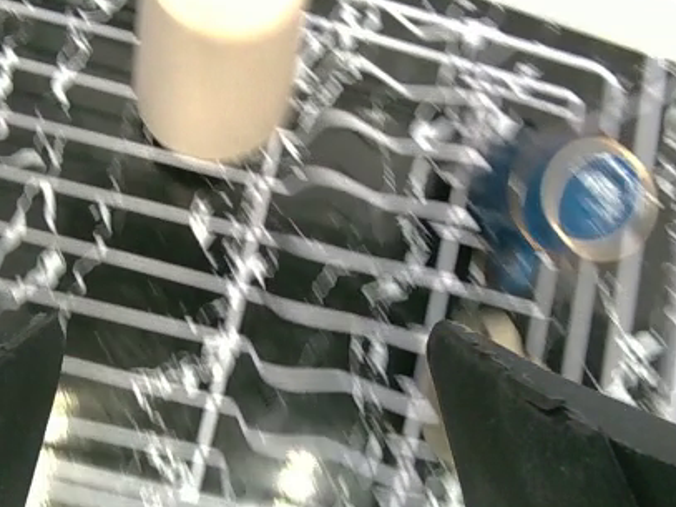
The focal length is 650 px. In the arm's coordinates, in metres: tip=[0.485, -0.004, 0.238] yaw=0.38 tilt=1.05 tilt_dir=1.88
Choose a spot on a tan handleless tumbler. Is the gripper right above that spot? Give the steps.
Tan handleless tumbler: pixel (220, 27)
Going straight down, the gripper lands at: (199, 360)
Gap right in the picture ≈ -0.004 m
Gap up in the picture ≈ 0.114 m
Picture right, in the arm's axes = (cos(yaw), sin(yaw)) = (cos(0.38), sin(0.38)) = (0.929, 0.371)
Picture up, in the arm's axes = (-sin(yaw), cos(yaw)) = (-0.371, 0.929)
Move = gap right × picture right + gap up × picture up = -0.004 × (0.929, 0.371) + 0.114 × (-0.371, 0.929) = (-0.046, 0.104) m
Goal = tip + move = (0.485, -0.004) + (-0.046, 0.104) = (0.439, 0.100) m
Length of the move = √((-0.046)² + 0.104²) = 0.114 m
Lined up (within 0.02 m)? 0.114 ≥ 0.02, so no
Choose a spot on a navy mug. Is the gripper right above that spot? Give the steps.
Navy mug: pixel (585, 193)
Going straight down, the gripper lands at: (199, 360)
Gap right in the picture ≈ 0.166 m
Gap up in the picture ≈ 0.075 m
Picture right, in the arm's axes = (cos(yaw), sin(yaw)) = (cos(0.38), sin(0.38)) = (0.929, 0.371)
Picture up, in the arm's axes = (-sin(yaw), cos(yaw)) = (-0.371, 0.929)
Move = gap right × picture right + gap up × picture up = 0.166 × (0.929, 0.371) + 0.075 × (-0.371, 0.929) = (0.126, 0.131) m
Goal = tip + move = (0.485, -0.004) + (0.126, 0.131) = (0.611, 0.127) m
Length of the move = √(0.126² + 0.131²) = 0.182 m
Lined up (within 0.02 m)? 0.182 ≥ 0.02, so no
